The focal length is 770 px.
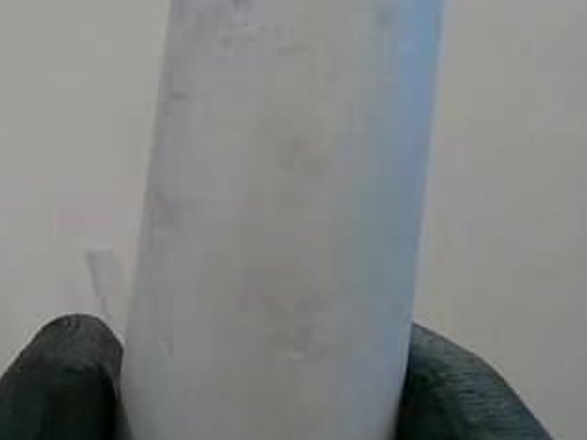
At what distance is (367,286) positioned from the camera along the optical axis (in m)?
0.071

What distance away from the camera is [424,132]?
0.257ft

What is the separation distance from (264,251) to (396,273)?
13mm

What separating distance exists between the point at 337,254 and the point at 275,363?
0.037ft

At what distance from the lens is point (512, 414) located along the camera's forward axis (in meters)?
0.074

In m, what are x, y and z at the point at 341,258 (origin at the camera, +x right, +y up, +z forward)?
(0.004, -0.004, 0.070)

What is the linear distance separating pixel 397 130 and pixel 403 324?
18 millimetres

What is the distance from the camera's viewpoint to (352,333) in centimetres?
7.0

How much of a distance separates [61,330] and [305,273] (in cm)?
3.1

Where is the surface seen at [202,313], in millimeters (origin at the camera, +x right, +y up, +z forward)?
(-9, -9, 71)

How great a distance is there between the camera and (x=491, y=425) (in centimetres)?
7.1

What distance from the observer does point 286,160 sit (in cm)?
7.0

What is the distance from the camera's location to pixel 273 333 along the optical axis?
0.068 meters

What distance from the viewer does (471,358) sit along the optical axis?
8.3 centimetres

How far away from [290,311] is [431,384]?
17 millimetres

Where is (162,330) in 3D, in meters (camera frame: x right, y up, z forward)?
(-0.013, -0.011, 0.073)

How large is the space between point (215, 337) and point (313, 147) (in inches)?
0.77

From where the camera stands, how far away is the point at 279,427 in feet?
0.219
